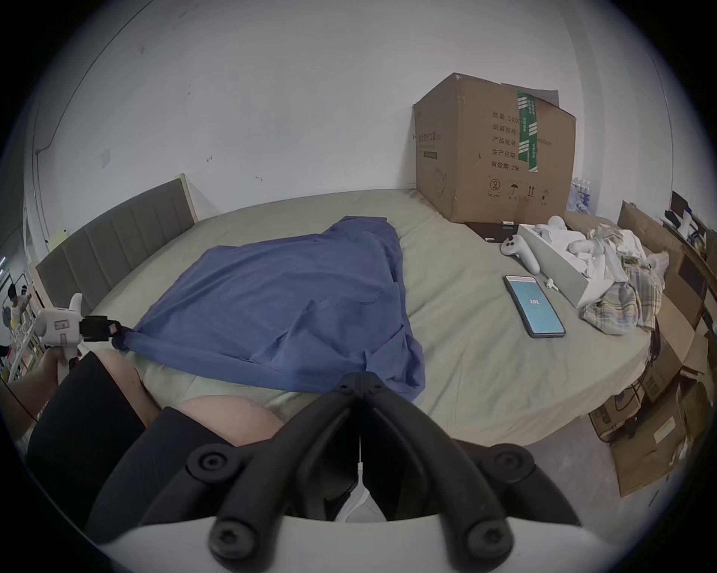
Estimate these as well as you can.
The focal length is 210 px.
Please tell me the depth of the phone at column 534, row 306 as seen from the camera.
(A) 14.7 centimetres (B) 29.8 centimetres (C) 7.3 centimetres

(B)

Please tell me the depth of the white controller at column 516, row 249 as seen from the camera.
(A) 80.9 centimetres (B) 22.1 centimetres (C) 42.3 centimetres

(C)

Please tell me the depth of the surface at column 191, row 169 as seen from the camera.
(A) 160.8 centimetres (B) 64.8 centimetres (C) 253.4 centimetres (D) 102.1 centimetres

(D)

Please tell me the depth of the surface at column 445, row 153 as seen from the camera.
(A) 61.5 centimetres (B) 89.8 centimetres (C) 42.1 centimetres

(A)

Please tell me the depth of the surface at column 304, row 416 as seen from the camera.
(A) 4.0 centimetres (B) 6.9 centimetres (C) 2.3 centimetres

(B)

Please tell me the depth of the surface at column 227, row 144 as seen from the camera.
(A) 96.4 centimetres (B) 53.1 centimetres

(A)

